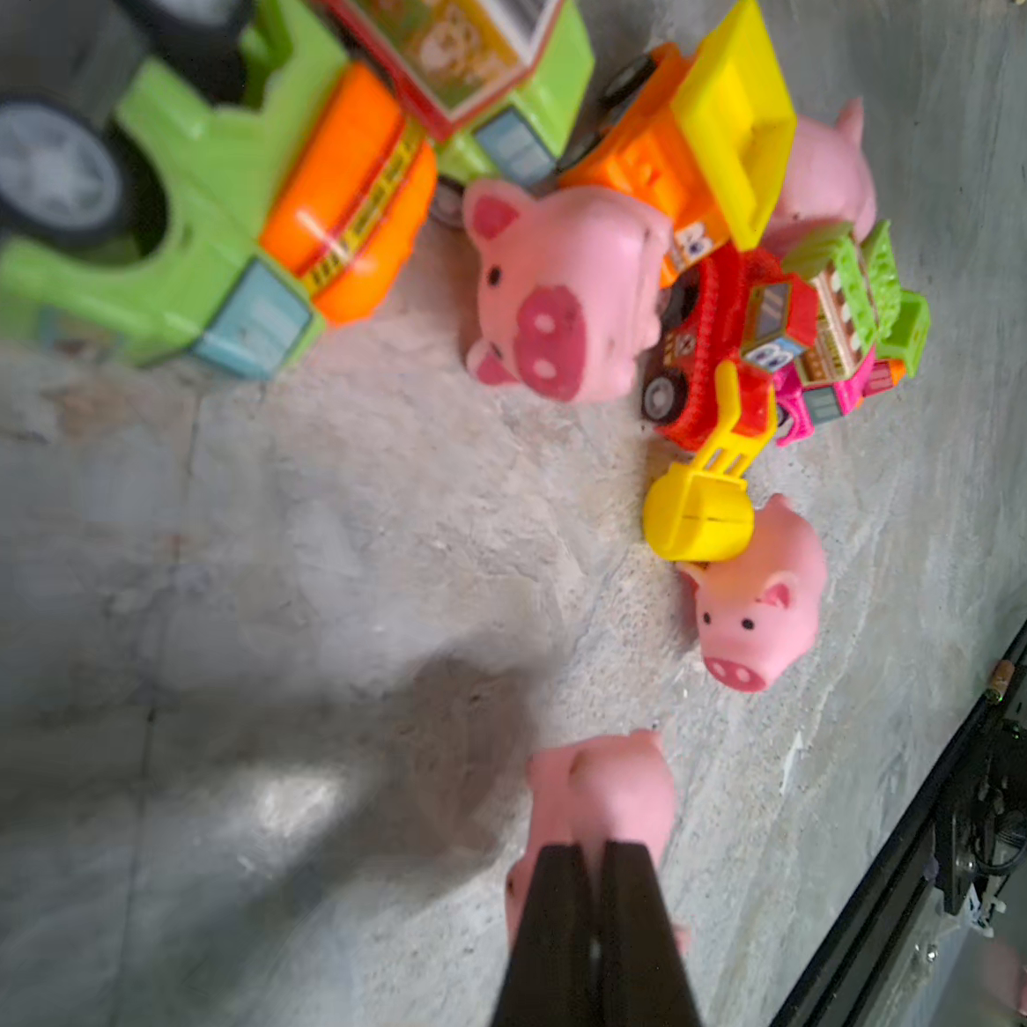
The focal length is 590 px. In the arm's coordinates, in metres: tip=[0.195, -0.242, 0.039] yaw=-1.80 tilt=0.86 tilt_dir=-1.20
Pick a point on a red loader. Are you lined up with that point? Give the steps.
Red loader: at (708, 366)
Going straight down, the gripper lands at: (476, 803)
Gap right in the picture ≈ 0.050 m
Gap up in the picture ≈ 0.087 m
Picture right, in the arm's axes = (cos(yaw), sin(yaw)) = (cos(-1.80), sin(-1.80)) = (-0.227, -0.974)
Picture up, in the arm's axes = (-sin(yaw), cos(yaw)) = (0.974, -0.227)
Move = gap right × picture right + gap up × picture up = 0.050 × (-0.227, -0.974) + 0.087 × (0.974, -0.227) = (0.073, -0.068) m
Target = tip + move = (0.195, -0.242) + (0.073, -0.068) = (0.268, -0.310) m
Length of the move = √(0.073² + (-0.068)²) = 0.100 m
Lined up (within 0.02 m)? 0.100 ≥ 0.02, so no
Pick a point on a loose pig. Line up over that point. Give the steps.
Loose pig: at (756, 603)
Going straight down, the gripper lands at: (476, 803)
Gap right in the picture ≈ 0.063 m
Gap up in the picture ≈ 0.034 m
Picture right, in the arm's axes = (cos(yaw), sin(yaw)) = (cos(-1.80), sin(-1.80)) = (-0.227, -0.974)
Picture up, in the arm's axes = (-sin(yaw), cos(yaw)) = (0.974, -0.227)
Move = gap right × picture right + gap up × picture up = 0.063 × (-0.227, -0.974) + 0.034 × (0.974, -0.227) = (0.019, -0.069) m
Target = tip + move = (0.195, -0.242) + (0.019, -0.069) = (0.214, -0.311) m
Length of the move = √(0.019² + (-0.069)²) = 0.072 m
Already lined up (within 0.02 m)? 0.072 ≥ 0.02, so no
